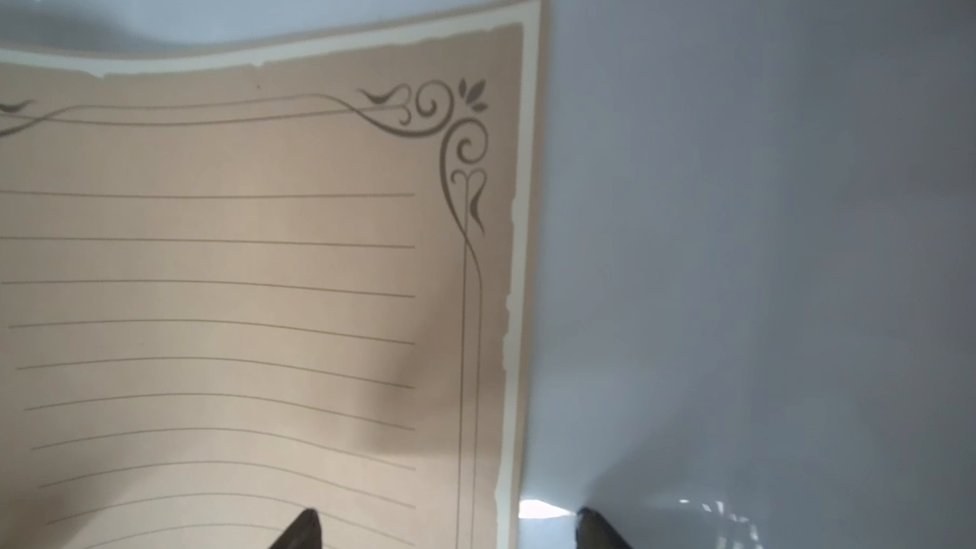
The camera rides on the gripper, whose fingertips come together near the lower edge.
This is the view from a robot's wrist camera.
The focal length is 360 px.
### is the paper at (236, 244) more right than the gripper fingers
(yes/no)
no

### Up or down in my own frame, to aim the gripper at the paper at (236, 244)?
up

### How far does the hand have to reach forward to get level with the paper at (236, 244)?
~40 mm

